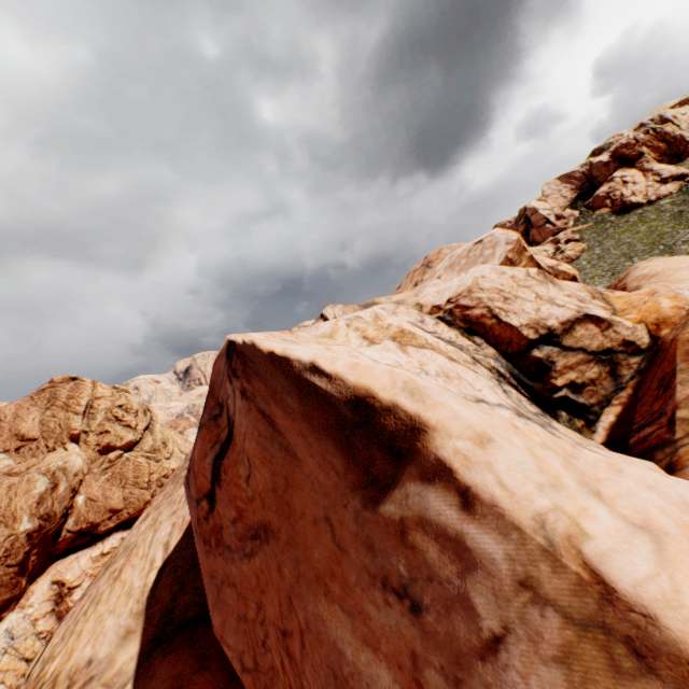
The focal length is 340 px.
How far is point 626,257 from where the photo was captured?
55.9m

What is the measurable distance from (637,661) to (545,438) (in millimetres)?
2021

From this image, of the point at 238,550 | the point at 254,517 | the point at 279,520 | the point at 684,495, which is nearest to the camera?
the point at 684,495

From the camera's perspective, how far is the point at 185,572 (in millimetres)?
9477

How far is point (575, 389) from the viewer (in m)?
14.5

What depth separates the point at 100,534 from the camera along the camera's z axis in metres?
51.9

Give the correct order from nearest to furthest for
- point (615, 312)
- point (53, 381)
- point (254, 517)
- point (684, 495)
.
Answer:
point (684, 495) → point (254, 517) → point (615, 312) → point (53, 381)

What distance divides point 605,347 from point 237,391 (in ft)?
50.7

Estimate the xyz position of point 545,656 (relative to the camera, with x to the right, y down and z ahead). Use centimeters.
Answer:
(156, 242, 268)

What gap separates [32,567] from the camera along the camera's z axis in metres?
42.7

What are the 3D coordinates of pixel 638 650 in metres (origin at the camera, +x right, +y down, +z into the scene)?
(2.05, 2.13, 2.39)

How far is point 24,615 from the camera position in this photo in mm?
40625

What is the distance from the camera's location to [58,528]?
45.8 metres

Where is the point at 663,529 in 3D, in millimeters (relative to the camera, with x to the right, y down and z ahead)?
(2675, 1547, 2887)

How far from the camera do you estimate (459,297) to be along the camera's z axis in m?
16.3

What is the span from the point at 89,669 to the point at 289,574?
8710mm

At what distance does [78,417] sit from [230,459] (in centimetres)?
6046

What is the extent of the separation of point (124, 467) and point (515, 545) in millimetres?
63720

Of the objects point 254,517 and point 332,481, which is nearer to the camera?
point 332,481

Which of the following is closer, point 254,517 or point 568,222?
point 254,517

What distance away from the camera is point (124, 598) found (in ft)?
32.2

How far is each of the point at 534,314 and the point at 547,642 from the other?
1450 centimetres

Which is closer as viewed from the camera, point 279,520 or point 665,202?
point 279,520
